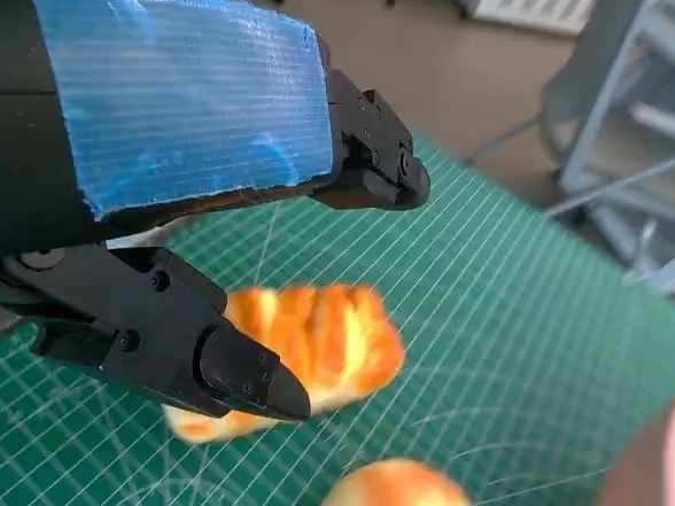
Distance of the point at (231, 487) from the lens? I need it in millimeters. Roughly 188 millimeters.
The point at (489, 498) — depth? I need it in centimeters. The camera is 21.2 centimeters from the point at (489, 498).
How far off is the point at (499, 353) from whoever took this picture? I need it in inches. 10.5 inches.
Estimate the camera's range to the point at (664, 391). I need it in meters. That's 0.283 meters.
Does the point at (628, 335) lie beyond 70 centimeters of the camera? no
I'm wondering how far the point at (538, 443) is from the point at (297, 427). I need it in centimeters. About 13.0 centimeters, straight-line.
